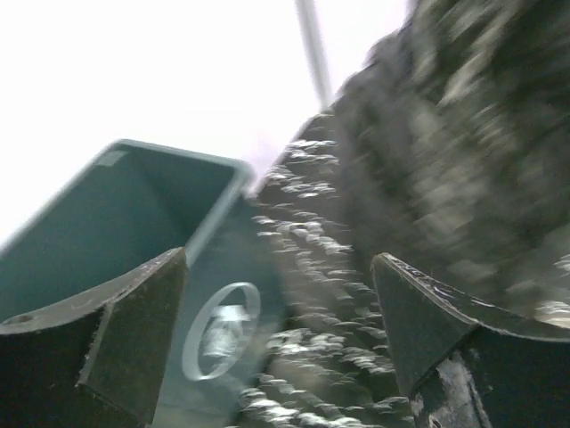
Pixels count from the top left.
Operator: Measure how far the spot at pixel column 215, row 340 and the spot at pixel column 25, row 50 are from each other. Answer in inches. Leave out the unit.
Robot: 16.3
Operator: Is it the spot at pixel column 215, row 340 or the spot at pixel column 134, row 239 that's farther from the camera?
Robot: spot at pixel column 134, row 239
Operator: what depth is the spot at pixel column 100, row 148 at
Answer in inches. Leave out the unit.
Robot: 20.2
Operator: In this picture, how far from the camera is the spot at pixel column 134, row 305 (inches)? Leave out the unit.
Robot: 3.9
Operator: closer to camera: the spot at pixel column 230, row 259 or the spot at pixel column 158, row 64?
Robot: spot at pixel column 230, row 259
Operator: How far away from the viewer does the spot at pixel column 25, row 50 sit (inches)? Leave out the unit.
Robot: 16.1
